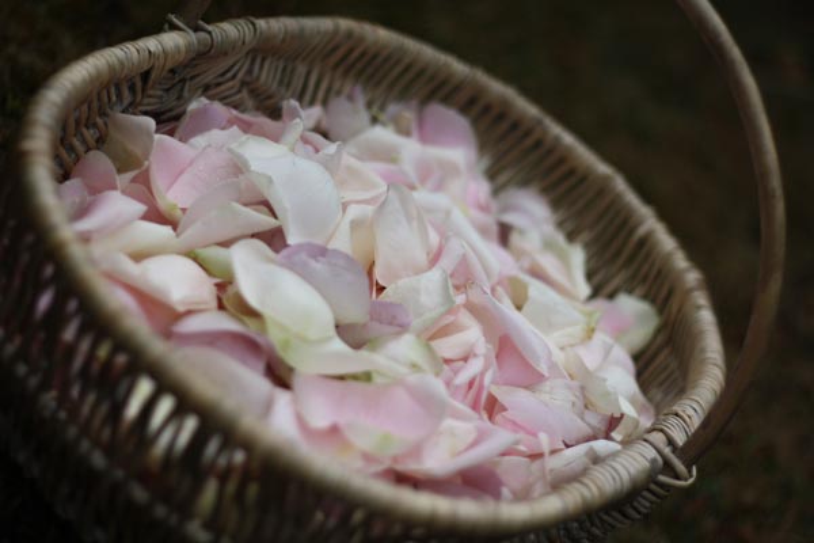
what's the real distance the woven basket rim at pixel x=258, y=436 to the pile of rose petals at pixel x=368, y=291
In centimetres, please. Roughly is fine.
Somewhere around 10 centimetres.
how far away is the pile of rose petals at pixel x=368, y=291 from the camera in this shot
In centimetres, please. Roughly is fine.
Maybe 54 centimetres.
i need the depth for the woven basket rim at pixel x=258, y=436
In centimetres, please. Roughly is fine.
Approximately 46 centimetres.
